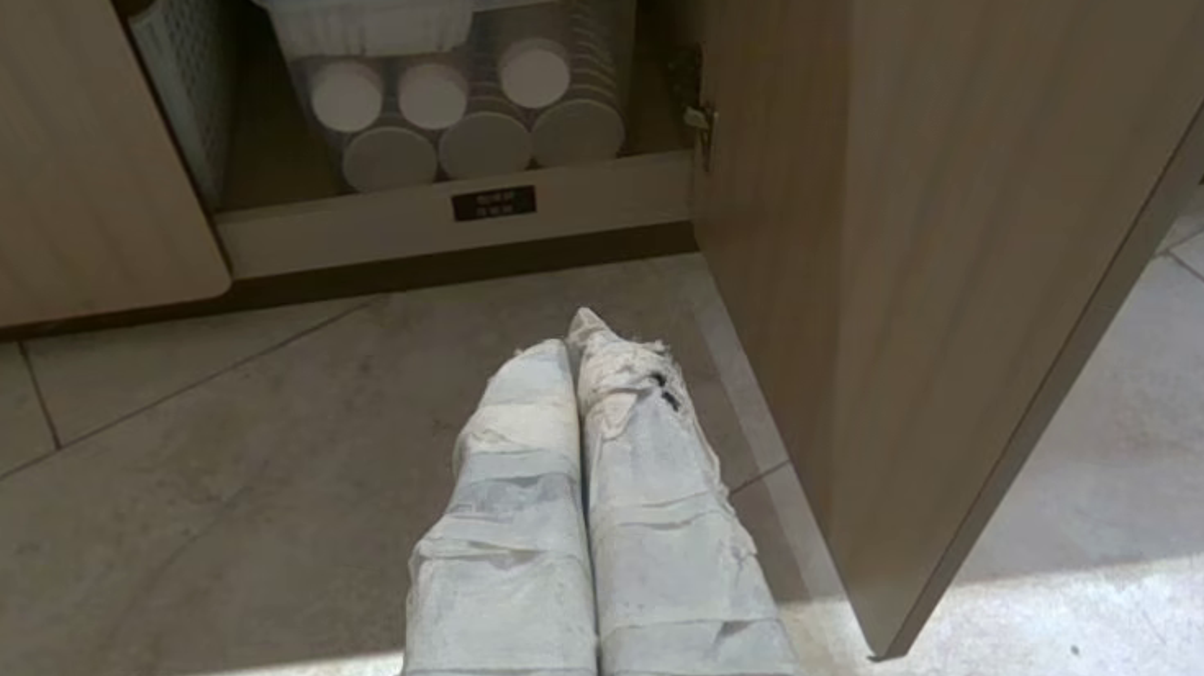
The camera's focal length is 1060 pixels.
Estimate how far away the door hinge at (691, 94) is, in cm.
83.9
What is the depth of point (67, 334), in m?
0.997
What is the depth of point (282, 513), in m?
0.859
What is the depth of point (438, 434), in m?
0.884
